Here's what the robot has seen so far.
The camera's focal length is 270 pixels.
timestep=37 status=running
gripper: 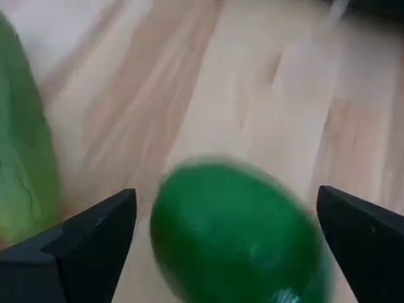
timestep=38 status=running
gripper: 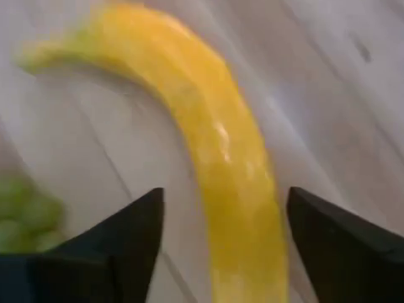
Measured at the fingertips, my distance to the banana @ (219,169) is 12 mm.
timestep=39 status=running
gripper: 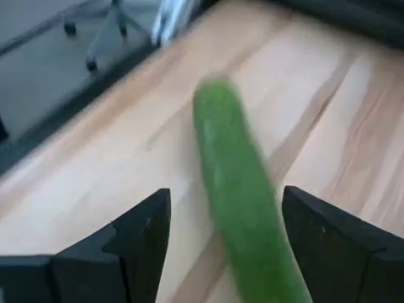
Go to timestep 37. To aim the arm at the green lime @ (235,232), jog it 3 mm to the right and 6 mm down.
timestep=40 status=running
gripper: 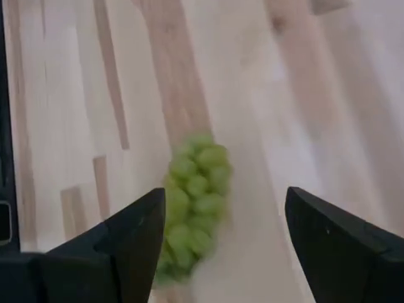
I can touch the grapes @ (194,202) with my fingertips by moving 15 mm to the left, 63 mm down and 103 mm forward.
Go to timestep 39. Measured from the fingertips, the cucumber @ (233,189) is 26 mm away.
